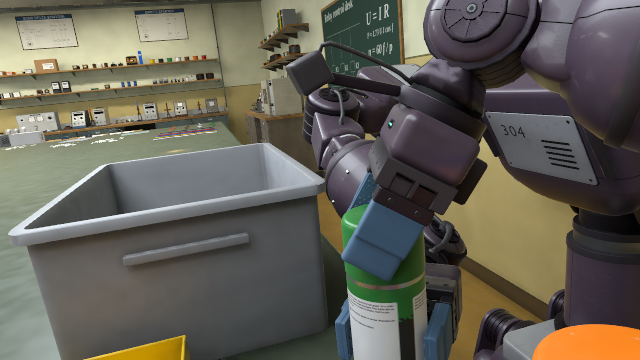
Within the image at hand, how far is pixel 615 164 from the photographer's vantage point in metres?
0.607

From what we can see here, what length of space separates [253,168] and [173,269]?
15.71 inches

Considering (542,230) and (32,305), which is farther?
(542,230)

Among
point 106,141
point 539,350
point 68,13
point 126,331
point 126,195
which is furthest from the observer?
point 68,13

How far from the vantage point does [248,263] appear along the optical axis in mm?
429

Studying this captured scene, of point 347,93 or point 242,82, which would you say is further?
point 242,82

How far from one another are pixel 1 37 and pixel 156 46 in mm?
2337

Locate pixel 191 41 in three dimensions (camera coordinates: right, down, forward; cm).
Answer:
(-232.9, -251.0, 738.9)

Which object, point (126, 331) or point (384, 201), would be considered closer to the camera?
point (384, 201)

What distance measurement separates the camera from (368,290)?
310 millimetres

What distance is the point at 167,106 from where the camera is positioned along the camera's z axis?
23.392ft

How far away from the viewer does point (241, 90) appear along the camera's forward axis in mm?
7801

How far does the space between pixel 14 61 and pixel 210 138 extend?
6.115m

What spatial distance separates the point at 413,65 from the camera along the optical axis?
0.884 metres

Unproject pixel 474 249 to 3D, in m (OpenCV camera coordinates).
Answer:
(0.895, 0.402, 2.361)

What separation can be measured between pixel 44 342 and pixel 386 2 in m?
2.880

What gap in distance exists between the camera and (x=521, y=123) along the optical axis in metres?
0.721

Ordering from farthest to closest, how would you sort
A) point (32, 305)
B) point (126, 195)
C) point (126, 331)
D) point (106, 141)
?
point (106, 141), point (126, 195), point (32, 305), point (126, 331)

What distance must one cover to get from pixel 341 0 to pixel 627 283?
344.1 cm

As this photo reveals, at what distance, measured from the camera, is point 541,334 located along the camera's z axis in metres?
0.897

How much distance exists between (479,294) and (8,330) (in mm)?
2115

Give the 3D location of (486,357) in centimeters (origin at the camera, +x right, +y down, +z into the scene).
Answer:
(43.1, 45.9, 105.5)

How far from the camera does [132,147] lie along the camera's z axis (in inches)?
103.43
